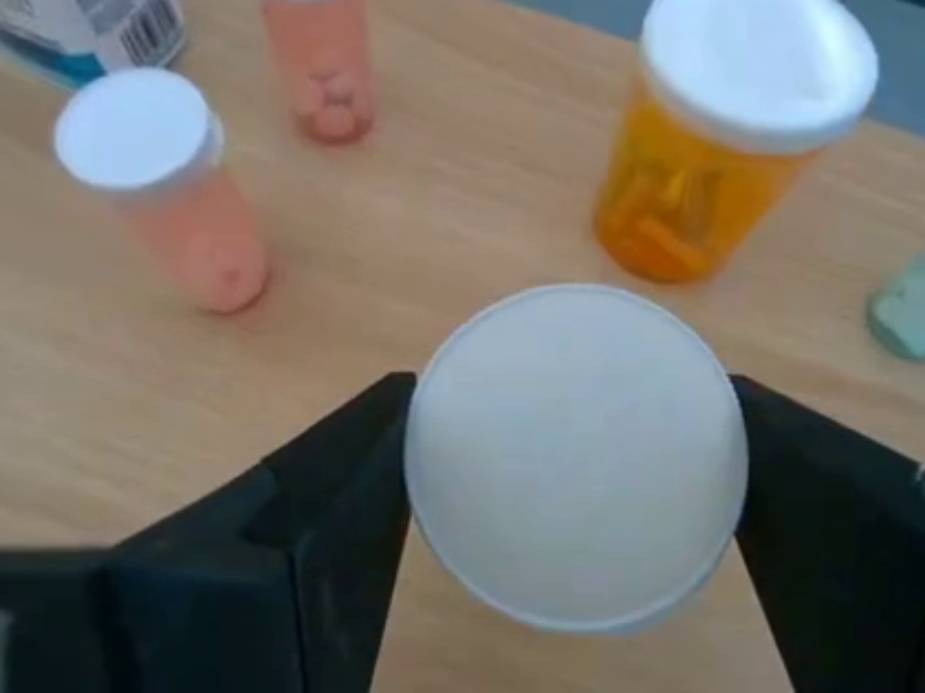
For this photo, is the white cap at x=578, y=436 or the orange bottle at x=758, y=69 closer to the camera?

white cap

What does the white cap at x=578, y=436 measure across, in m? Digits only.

0.043

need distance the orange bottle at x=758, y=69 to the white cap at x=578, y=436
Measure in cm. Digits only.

8.4

